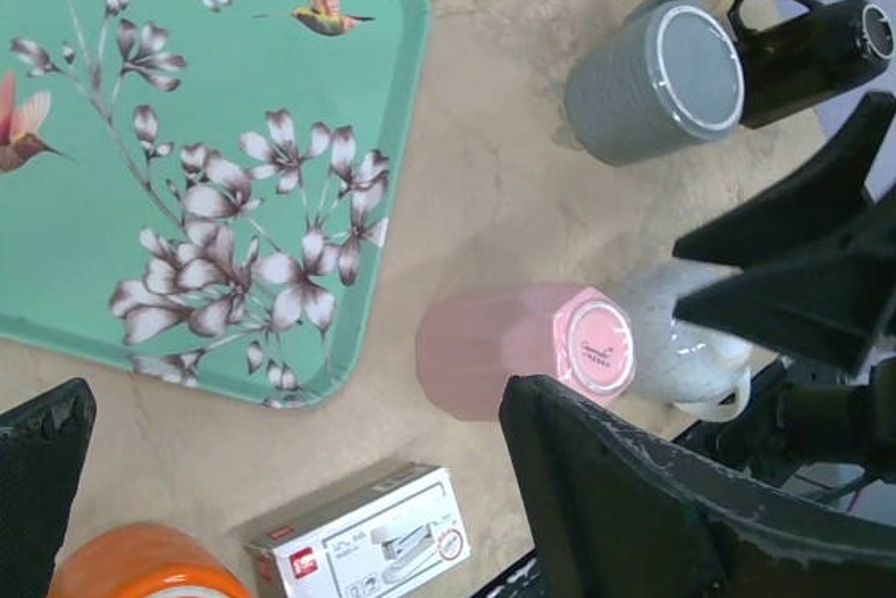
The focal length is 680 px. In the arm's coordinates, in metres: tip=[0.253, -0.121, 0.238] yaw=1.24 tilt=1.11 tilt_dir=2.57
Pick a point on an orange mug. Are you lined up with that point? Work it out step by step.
Orange mug: at (143, 594)
Where the gripper would land if it went straight down: (137, 411)
Offset right in the picture ≈ -0.007 m
Offset up in the picture ≈ -0.070 m
Picture right, in the arm's axes = (cos(yaw), sin(yaw)) = (cos(1.24), sin(1.24)) = (0.325, 0.946)
Picture up, in the arm's axes = (-sin(yaw), cos(yaw)) = (-0.946, 0.325)
Move = offset right × picture right + offset up × picture up = -0.007 × (0.325, 0.946) + (-0.070) × (-0.946, 0.325) = (0.064, -0.029) m
New position = tip + move = (0.253, -0.121) + (0.064, -0.029) = (0.317, -0.150) m
Distance to move = √(0.064² + (-0.029)²) = 0.070 m
Lined up (within 0.02 m)? 0.070 ≥ 0.02, so no
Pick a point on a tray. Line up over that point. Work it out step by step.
Tray: at (102, 24)
Where the gripper would land if it went straight down: (137, 411)
Offset right in the picture ≈ -0.035 m
Offset up in the picture ≈ 0.201 m
Picture right, in the arm's axes = (cos(yaw), sin(yaw)) = (cos(1.24), sin(1.24)) = (0.325, 0.946)
Picture up, in the arm's axes = (-sin(yaw), cos(yaw)) = (-0.946, 0.325)
Move = offset right × picture right + offset up × picture up = -0.035 × (0.325, 0.946) + 0.201 × (-0.946, 0.325) = (-0.202, 0.032) m
New position = tip + move = (0.253, -0.121) + (-0.202, 0.032) = (0.051, -0.089) m
Distance to move = √((-0.202)² + 0.032²) = 0.205 m
Lined up before moving (within 0.02 m)? 0.205 ≥ 0.02, so no
